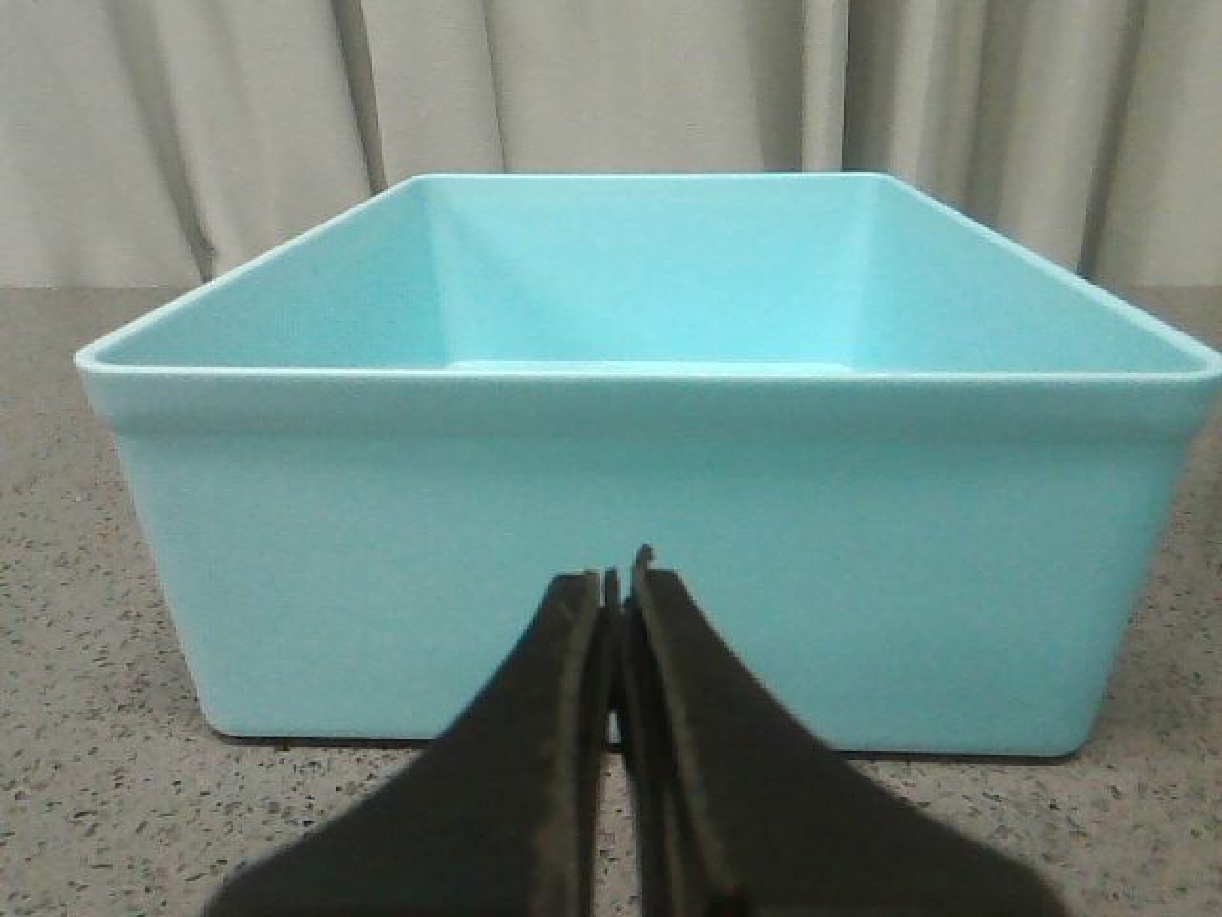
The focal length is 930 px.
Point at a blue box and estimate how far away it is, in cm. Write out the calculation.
Pixel: (898, 440)
Opposite edges: (119, 444), (1180, 469)
Size in the image = √((1180 - 119)² + (469 - 444)²) = 1061 px
Actual size ≈ 21.7 cm
Distance from the camera = focal length × actual size / size in the image = 930 × 21.7 / 1061 = 19.0 cm
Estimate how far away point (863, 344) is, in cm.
46.7
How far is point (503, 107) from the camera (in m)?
0.655
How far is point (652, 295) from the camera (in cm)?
49.2
